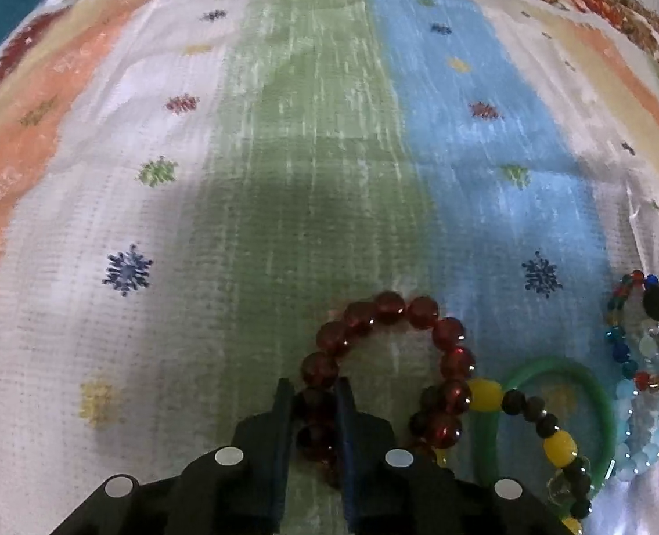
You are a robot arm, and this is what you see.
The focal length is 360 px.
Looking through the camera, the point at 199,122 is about 0.18 m away.
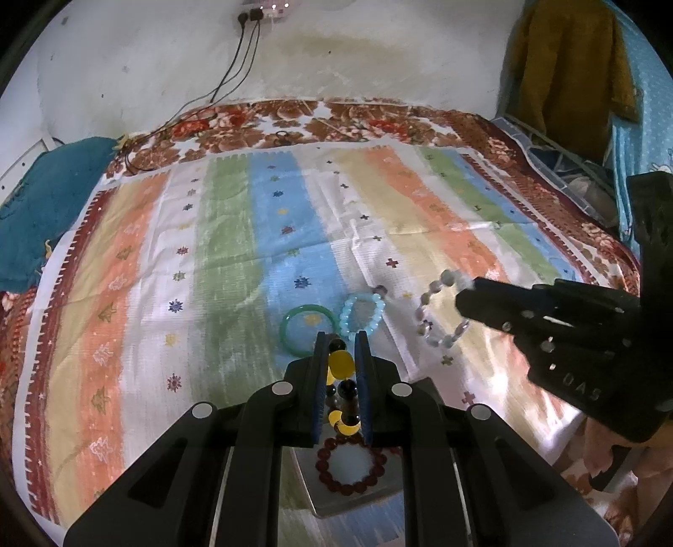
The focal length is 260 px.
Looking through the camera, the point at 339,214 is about 0.47 m away.
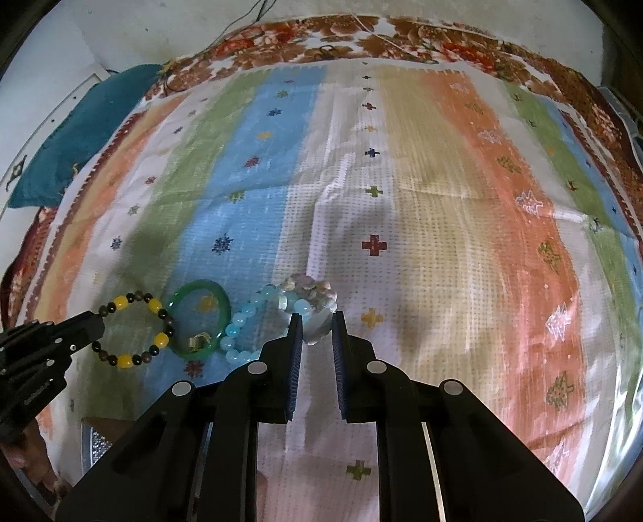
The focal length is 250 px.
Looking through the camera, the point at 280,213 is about 0.23 m away.
